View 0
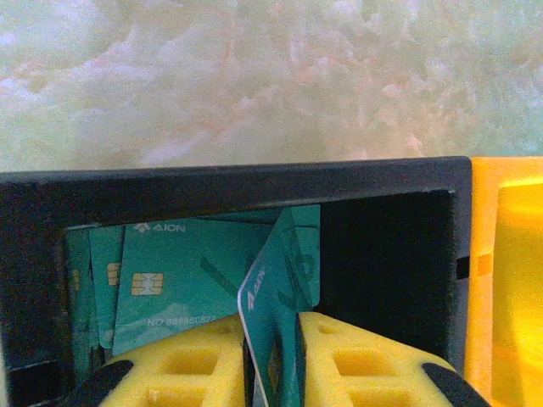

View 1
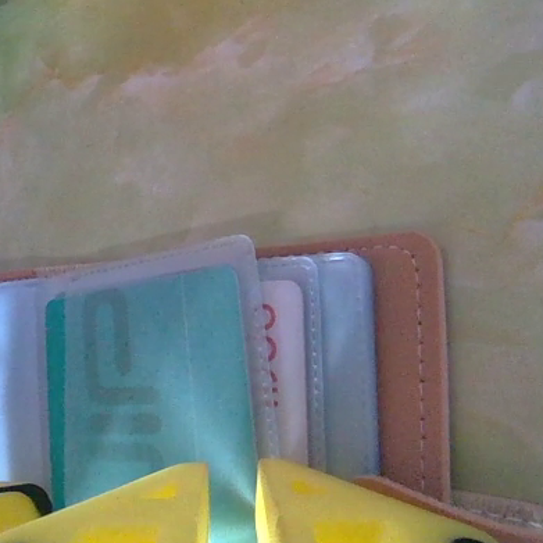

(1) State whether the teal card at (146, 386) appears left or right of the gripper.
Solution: left
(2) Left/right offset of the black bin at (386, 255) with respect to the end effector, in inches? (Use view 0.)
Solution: right: 1.7 inches
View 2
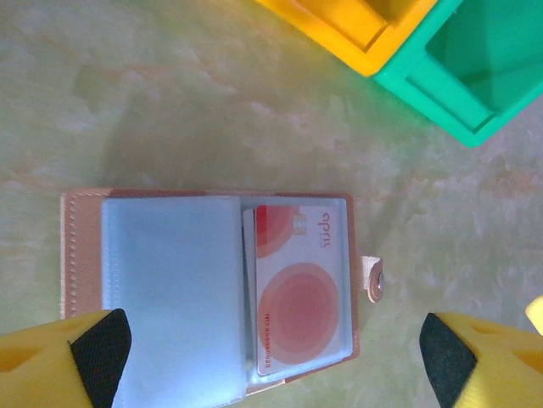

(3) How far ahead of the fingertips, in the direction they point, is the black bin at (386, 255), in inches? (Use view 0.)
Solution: 1.3 inches
